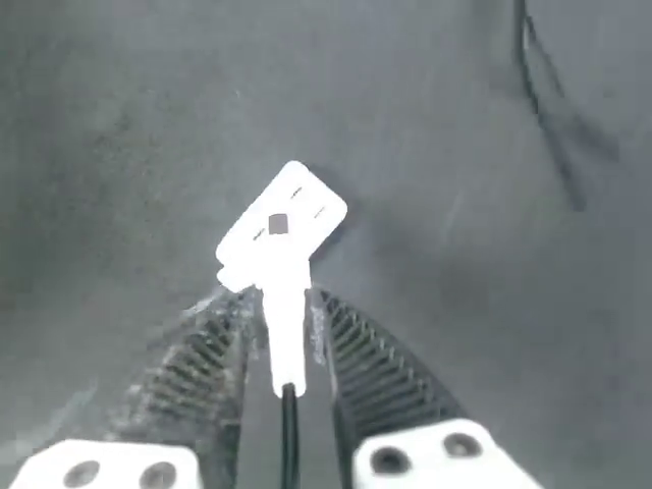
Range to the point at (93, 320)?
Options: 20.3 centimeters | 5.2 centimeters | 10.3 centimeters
20.3 centimeters

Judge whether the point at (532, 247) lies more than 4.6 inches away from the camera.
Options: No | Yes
Yes

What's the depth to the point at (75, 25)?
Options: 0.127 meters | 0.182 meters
0.182 meters

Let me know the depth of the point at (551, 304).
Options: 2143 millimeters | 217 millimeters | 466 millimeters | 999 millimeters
217 millimeters

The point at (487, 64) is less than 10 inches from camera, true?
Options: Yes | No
Yes

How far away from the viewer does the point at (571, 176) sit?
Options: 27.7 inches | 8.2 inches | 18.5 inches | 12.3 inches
8.2 inches

